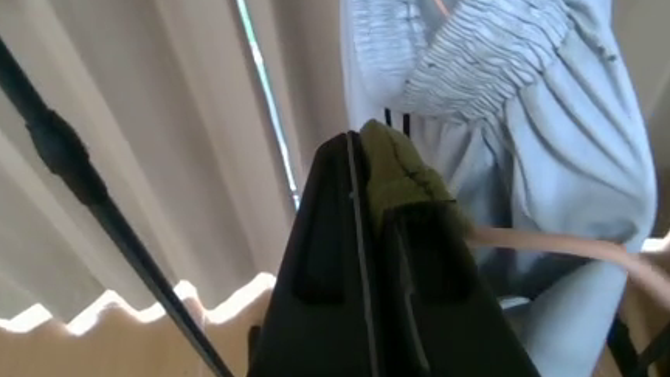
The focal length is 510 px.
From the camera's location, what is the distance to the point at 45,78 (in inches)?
25.86

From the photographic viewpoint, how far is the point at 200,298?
120.4 centimetres

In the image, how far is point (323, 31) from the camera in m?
0.680

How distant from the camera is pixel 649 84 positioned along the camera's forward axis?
79.1cm

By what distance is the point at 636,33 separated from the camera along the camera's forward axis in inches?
28.35
